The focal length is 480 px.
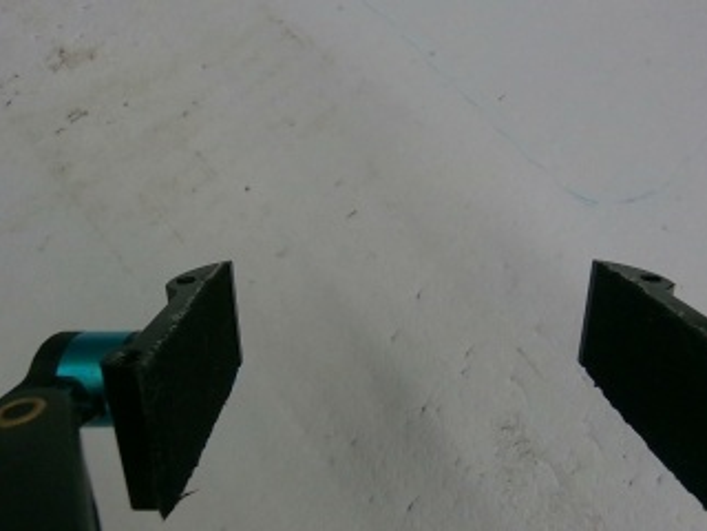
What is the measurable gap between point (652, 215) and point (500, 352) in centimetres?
8.7

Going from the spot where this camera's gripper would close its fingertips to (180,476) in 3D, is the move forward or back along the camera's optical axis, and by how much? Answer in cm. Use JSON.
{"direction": "back", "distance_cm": 4.0}

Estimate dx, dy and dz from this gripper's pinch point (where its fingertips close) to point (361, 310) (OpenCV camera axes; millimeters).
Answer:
(-7, 10, 65)

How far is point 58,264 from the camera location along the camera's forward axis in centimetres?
18.3

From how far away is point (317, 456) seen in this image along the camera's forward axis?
0.530ft

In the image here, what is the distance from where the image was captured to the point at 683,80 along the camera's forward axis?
213 millimetres

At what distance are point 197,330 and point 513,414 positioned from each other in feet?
0.41

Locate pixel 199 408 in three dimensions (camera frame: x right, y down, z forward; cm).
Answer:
(-2.6, 2.4, 8.1)

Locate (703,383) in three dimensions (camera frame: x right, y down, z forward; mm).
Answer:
(52, 18, 71)

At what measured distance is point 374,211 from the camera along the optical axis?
0.19 m

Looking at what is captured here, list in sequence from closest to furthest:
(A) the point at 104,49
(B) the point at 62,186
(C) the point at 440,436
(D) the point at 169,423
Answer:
(D) the point at 169,423, (C) the point at 440,436, (B) the point at 62,186, (A) the point at 104,49

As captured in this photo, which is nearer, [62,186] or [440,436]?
[440,436]

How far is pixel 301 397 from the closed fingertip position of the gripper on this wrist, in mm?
74

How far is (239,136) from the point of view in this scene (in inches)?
7.91

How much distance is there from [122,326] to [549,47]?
21.6 cm

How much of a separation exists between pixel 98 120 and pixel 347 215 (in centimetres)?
11.4

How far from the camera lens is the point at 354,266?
0.18 meters

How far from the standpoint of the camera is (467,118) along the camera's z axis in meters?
0.20

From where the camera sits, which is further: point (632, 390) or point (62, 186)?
point (62, 186)

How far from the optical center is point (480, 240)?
0.613 ft

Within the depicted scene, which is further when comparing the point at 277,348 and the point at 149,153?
the point at 149,153

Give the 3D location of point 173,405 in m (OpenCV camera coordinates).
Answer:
(-0.027, 0.021, 0.072)

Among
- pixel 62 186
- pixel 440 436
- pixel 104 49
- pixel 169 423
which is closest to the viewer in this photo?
pixel 169 423

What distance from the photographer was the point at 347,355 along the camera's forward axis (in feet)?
0.57

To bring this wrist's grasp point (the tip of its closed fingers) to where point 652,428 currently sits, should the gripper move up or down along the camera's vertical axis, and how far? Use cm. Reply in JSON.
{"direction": "down", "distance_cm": 2.2}

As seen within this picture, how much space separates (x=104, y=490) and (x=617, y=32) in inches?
11.11
